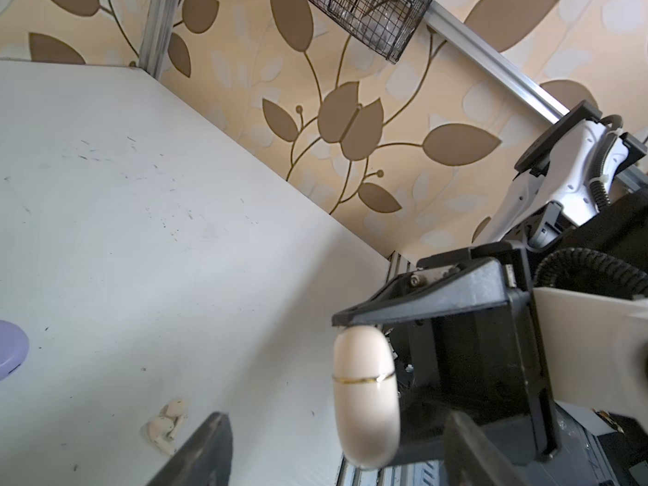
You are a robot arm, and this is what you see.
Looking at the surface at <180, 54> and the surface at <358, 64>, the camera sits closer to the surface at <358, 64>.
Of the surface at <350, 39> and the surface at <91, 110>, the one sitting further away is the surface at <350, 39>.
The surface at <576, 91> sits 55.6cm from the camera.
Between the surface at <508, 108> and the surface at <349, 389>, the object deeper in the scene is the surface at <508, 108>.
